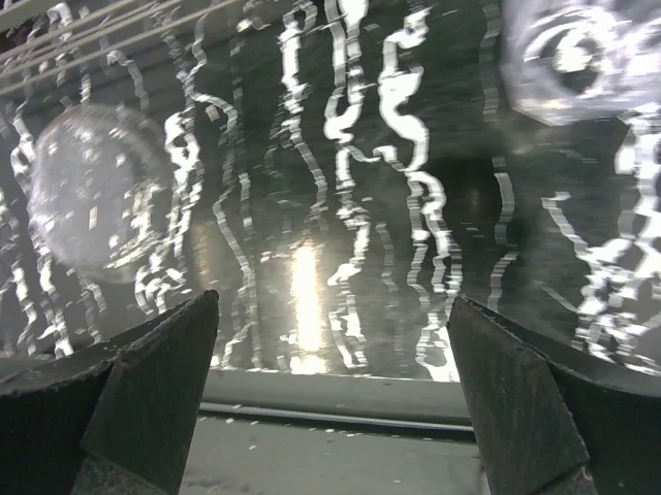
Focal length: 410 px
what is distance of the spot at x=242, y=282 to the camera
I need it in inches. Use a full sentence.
The depth of the spot at x=242, y=282 is 12.3 inches.

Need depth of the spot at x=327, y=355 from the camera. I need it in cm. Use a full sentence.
Along the camera's viewing axis, the spot at x=327, y=355 is 30.0 centimetres out.

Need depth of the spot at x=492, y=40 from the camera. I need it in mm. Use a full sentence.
The spot at x=492, y=40 appears at a camera distance of 244 millimetres.

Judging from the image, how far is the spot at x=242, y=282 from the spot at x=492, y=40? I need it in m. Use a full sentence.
The actual distance between the spot at x=242, y=282 and the spot at x=492, y=40 is close to 0.236 metres.

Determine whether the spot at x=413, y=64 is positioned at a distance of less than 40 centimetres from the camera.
Yes.

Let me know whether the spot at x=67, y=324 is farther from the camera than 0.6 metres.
No.

